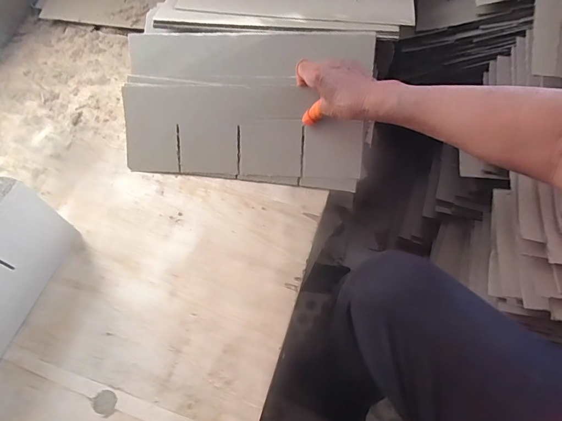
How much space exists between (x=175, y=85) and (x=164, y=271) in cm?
27.8

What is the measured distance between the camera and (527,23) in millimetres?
574

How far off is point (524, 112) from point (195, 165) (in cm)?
43.2

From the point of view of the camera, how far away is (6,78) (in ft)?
2.34

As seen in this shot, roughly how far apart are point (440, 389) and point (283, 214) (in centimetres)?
29.6

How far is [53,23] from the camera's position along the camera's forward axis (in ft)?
2.52

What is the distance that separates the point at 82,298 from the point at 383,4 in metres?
0.61

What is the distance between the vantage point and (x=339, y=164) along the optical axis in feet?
1.76

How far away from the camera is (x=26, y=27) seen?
0.77 meters

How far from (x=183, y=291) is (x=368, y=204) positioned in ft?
1.84

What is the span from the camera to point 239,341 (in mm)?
450

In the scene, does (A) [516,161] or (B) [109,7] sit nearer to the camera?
(A) [516,161]

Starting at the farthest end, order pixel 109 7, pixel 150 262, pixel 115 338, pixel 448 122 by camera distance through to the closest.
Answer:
pixel 109 7
pixel 150 262
pixel 115 338
pixel 448 122

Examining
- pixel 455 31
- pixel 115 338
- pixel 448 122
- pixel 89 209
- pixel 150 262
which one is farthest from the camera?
pixel 455 31

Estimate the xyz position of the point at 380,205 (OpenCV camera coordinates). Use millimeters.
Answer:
(248, -12, 904)

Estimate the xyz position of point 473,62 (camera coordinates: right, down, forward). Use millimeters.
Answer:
(338, -261, 638)

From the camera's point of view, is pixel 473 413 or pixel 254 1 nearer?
pixel 473 413

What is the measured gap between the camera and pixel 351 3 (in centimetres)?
56.5

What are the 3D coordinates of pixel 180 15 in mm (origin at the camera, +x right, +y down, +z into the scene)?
(-153, -298, 554)

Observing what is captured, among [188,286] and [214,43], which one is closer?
[188,286]

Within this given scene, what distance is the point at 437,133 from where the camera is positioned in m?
0.39

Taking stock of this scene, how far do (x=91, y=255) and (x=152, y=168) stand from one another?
16.1 cm

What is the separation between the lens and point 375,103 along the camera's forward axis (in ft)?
1.37
